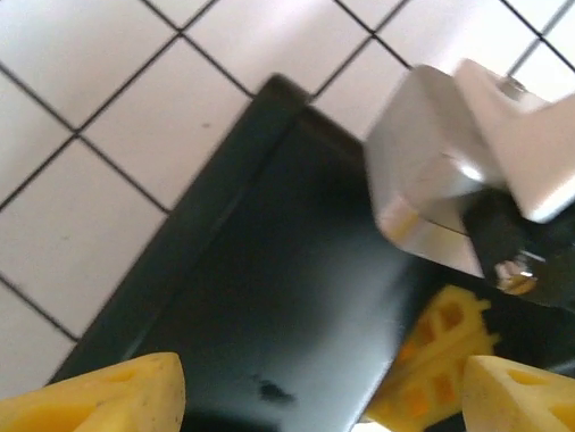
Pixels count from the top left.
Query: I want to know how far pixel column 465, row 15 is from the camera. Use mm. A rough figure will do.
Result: 344 millimeters.
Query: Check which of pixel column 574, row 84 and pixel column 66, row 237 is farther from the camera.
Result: The farther one is pixel column 574, row 84.
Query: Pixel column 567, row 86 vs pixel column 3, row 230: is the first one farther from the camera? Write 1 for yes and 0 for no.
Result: 1
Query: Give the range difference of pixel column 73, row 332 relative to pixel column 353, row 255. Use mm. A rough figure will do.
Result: 153 millimeters more distance.
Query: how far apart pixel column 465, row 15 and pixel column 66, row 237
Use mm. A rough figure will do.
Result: That's roughly 336 millimeters.
